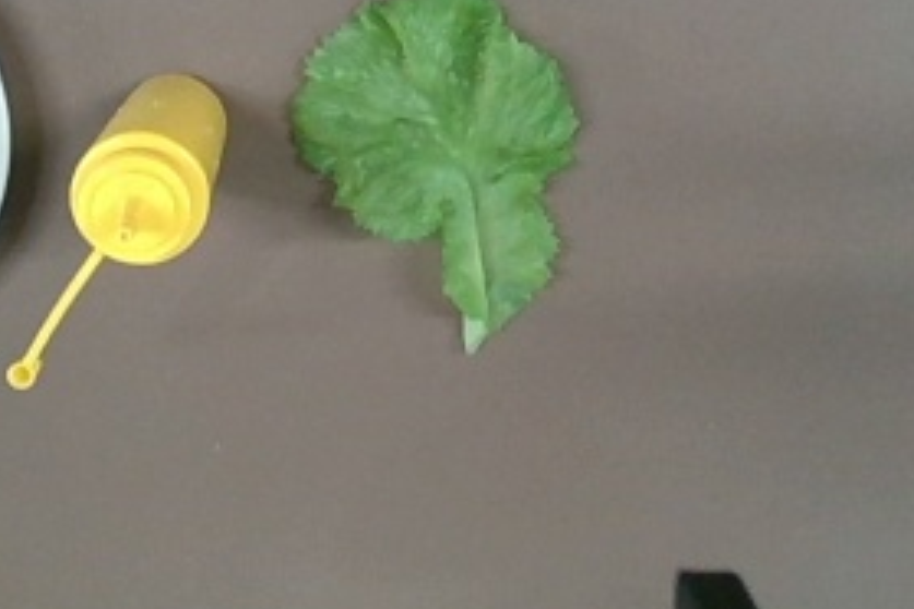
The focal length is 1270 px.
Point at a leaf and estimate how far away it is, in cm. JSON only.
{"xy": [437, 119], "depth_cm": 54.7}
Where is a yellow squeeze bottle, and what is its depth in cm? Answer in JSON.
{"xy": [145, 175], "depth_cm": 43.0}
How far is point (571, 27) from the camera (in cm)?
56.8
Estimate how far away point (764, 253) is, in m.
0.59
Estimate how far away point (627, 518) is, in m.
0.62
